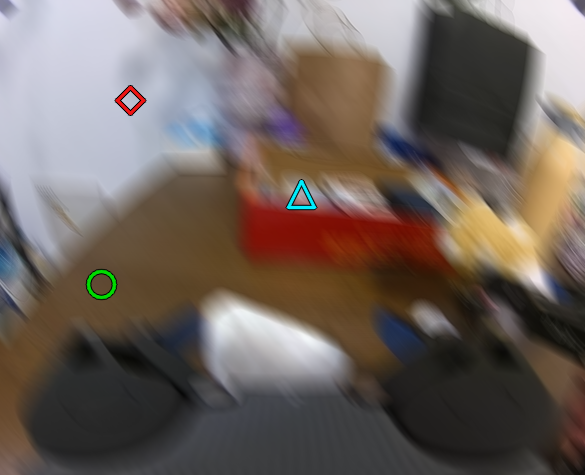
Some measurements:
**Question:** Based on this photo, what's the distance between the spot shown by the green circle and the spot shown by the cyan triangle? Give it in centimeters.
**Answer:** It's about 27 centimetres.

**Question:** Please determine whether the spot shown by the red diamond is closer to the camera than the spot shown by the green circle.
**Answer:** no

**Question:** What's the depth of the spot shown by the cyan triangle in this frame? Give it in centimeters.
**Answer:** Approximately 36 centimetres.

